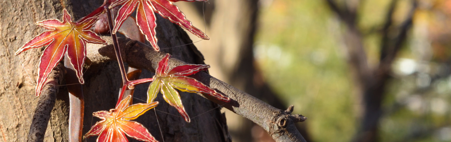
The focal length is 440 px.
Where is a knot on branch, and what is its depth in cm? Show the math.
Pixel: (288, 117)
Endpoints: (275, 121), (306, 117)
Apparent size = sqrt((306 - 275)**2 + (121 - 117)**2) = 31 px
Real size ~ 2.1 cm
Distance from the camera = focal length * real size / apparent size = 440 * 2.1 / 31 = 29.8 cm
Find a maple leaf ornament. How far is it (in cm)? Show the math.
Pixel: (61, 45)
Endpoints: (36, 85), (96, 17)
Apparent size = sqrt((96 - 36)**2 + (85 - 17)**2) = 91 px
Real size ~ 6.3 cm
Distance from the camera = focal length * real size / apparent size = 440 * 6.3 / 91 = 30.5 cm
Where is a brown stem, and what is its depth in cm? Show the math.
Pixel: (116, 50)
Endpoints: (107, 7), (121, 99)
Apparent size = sqrt((121 - 107)**2 + (99 - 7)**2) = 93 px
Real size ~ 6.3 cm
Distance from the camera = focal length * real size / apparent size = 440 * 6.3 / 93 = 29.8 cm
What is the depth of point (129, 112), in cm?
29.2
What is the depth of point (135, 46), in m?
0.326
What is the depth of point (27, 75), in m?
0.367
